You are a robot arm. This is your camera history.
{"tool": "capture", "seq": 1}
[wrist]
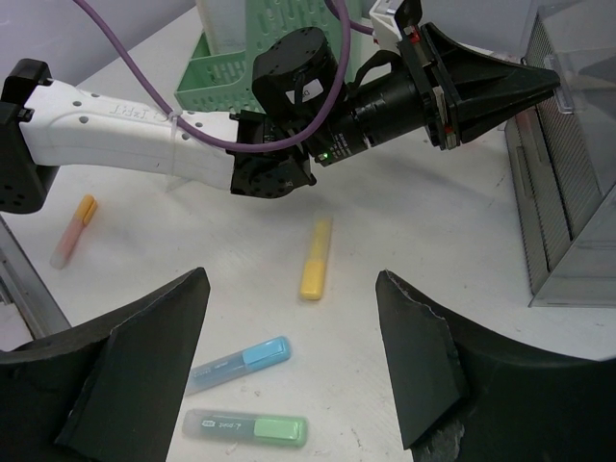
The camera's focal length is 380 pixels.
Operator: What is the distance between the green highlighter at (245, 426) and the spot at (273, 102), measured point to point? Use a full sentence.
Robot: The distance separating the green highlighter at (245, 426) and the spot at (273, 102) is roughly 290 mm.
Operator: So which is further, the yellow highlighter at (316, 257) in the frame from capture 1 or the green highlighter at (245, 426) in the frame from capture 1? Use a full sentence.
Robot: Looking at the yellow highlighter at (316, 257) in the frame from capture 1 and the green highlighter at (245, 426) in the frame from capture 1, the one further back is the yellow highlighter.
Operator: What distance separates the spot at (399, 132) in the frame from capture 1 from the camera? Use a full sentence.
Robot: Measured from the camera, the spot at (399, 132) in the frame from capture 1 is 341 mm away.
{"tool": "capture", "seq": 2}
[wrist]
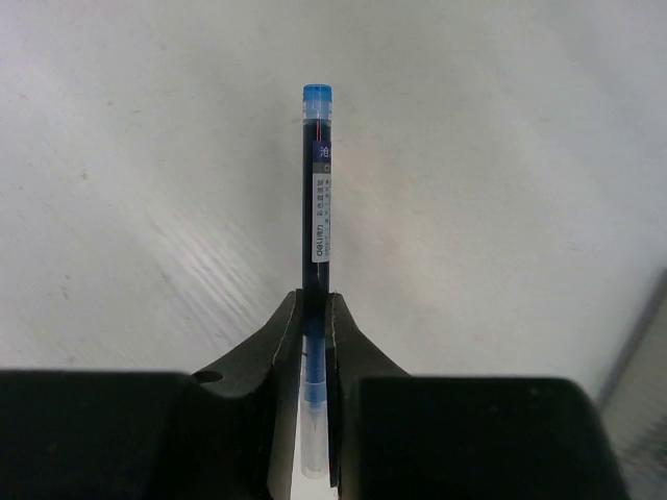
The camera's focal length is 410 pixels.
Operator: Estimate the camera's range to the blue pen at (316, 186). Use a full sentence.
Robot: The camera sees the blue pen at (316, 186) at a depth of 134 mm.
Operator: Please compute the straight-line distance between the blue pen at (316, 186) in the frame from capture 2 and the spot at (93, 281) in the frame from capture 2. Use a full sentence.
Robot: The spot at (93, 281) in the frame from capture 2 lies at a distance from the blue pen at (316, 186) in the frame from capture 2 of about 122 mm.
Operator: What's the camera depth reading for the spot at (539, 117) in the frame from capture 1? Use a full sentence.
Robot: The depth of the spot at (539, 117) in the frame from capture 1 is 350 mm.
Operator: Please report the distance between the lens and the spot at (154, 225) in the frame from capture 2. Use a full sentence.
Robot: Seen from the camera, the spot at (154, 225) in the frame from capture 2 lies at a depth of 184 mm.
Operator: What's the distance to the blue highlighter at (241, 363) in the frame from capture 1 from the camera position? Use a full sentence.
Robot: The distance from the camera to the blue highlighter at (241, 363) in the frame from capture 1 is 373 mm.
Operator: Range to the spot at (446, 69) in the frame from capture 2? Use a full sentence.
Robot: The spot at (446, 69) in the frame from capture 2 appears at a camera distance of 182 mm.
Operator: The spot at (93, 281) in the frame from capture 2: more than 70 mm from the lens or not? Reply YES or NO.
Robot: YES
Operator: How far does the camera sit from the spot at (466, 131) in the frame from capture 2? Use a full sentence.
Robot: The spot at (466, 131) in the frame from capture 2 appears at a camera distance of 188 mm.
